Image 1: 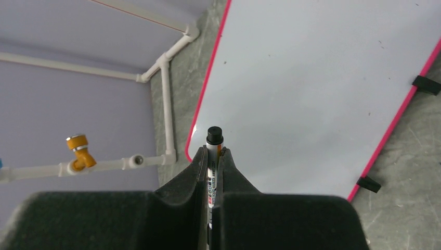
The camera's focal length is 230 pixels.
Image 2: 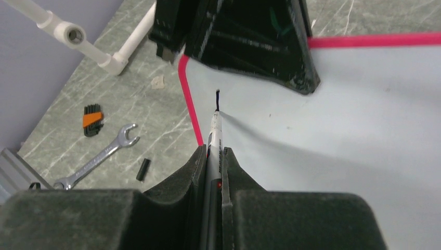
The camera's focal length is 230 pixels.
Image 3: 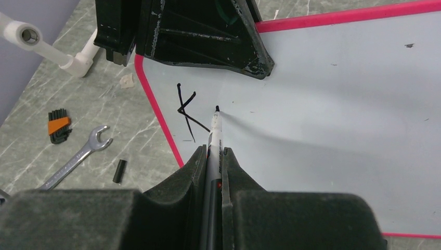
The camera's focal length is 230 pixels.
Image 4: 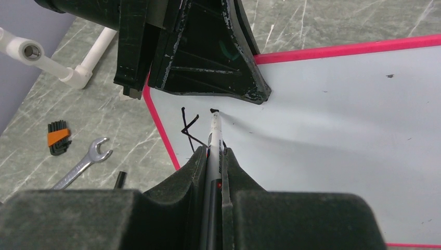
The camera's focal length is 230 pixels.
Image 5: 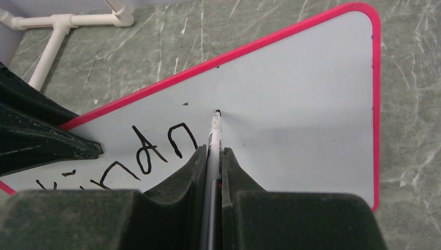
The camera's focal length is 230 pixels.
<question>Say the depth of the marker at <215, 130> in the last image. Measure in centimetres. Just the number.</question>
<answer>16.3</answer>
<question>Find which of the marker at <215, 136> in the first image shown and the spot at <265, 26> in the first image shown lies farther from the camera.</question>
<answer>spot at <265, 26> in the first image shown</answer>
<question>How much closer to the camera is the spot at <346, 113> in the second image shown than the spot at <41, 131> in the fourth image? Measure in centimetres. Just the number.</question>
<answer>34.0</answer>
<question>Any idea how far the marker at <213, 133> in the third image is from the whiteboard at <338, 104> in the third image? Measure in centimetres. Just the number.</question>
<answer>10.1</answer>
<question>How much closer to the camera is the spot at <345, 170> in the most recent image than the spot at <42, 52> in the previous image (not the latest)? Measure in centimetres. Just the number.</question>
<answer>14.6</answer>
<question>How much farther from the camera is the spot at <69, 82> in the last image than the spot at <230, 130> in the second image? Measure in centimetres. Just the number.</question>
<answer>33.7</answer>
